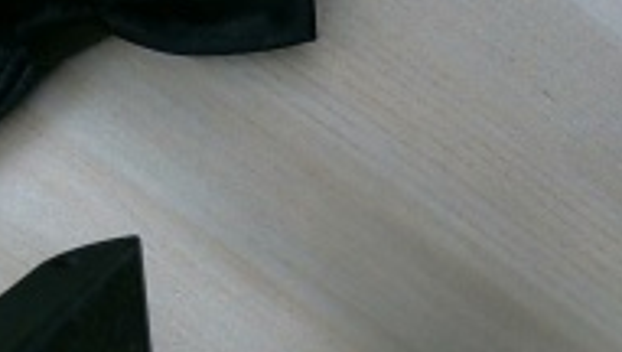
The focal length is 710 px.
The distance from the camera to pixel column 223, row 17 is 16.5 centimeters.
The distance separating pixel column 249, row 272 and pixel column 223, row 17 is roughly 5.8 centimeters.
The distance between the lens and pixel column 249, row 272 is 16.8 centimeters.
